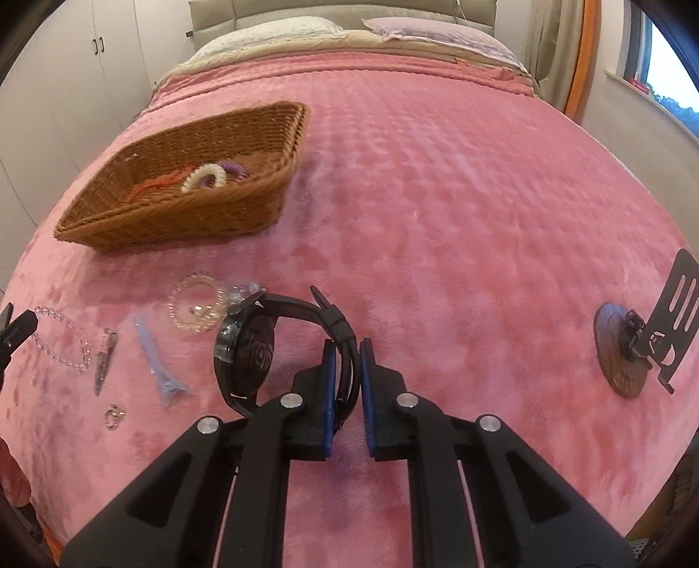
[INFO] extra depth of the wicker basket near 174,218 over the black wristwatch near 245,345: 6.5cm.
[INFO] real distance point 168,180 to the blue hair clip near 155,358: 21.1cm.
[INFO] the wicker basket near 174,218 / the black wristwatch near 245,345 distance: 13.3cm.
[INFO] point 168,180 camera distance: 24.4cm.
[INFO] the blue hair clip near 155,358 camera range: 14.6cm.
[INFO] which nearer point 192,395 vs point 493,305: Point 192,395.
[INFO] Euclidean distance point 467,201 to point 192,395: 27.5cm.
